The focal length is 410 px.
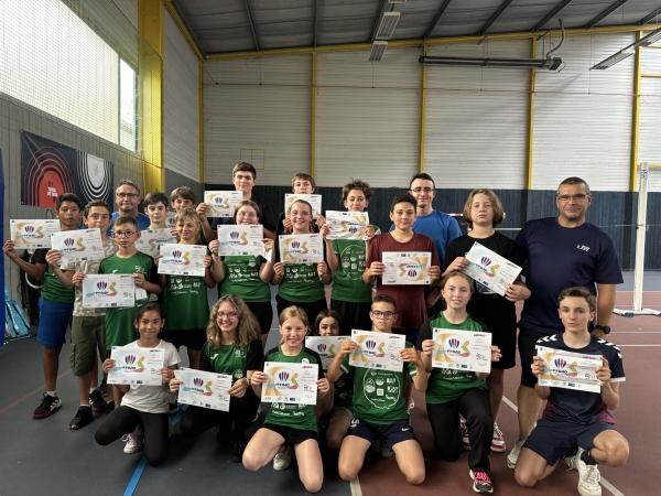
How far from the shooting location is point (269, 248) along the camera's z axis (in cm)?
362

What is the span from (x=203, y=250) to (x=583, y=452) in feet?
10.7

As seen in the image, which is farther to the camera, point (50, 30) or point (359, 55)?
point (359, 55)

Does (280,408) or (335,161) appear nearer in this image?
(280,408)

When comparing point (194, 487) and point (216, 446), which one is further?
point (216, 446)

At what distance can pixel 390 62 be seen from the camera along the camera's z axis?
14.1 metres

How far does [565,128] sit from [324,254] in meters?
13.9

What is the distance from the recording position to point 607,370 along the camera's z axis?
2662mm

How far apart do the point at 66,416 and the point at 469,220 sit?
4.04 m

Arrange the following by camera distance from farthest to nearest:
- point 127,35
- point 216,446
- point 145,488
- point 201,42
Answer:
point 201,42
point 127,35
point 216,446
point 145,488

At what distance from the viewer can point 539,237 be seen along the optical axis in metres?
3.20

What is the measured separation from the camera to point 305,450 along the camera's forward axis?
112 inches

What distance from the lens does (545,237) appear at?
3170 mm

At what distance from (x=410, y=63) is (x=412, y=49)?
1.58 feet

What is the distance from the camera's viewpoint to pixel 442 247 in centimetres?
397

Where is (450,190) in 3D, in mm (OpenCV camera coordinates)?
(4221, -2042, 14492)

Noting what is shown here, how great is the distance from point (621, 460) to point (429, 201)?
8.05 ft

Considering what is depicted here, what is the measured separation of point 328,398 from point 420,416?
1176 millimetres

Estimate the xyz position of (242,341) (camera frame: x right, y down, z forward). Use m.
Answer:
(-0.69, 0.73, 3.22)

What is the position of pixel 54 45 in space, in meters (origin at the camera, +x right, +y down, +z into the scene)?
(-4.54, -3.33, 6.76)

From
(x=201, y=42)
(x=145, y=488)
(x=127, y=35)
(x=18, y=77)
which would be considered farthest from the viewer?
(x=201, y=42)

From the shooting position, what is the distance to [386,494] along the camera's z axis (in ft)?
8.89

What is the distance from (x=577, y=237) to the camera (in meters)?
3.07
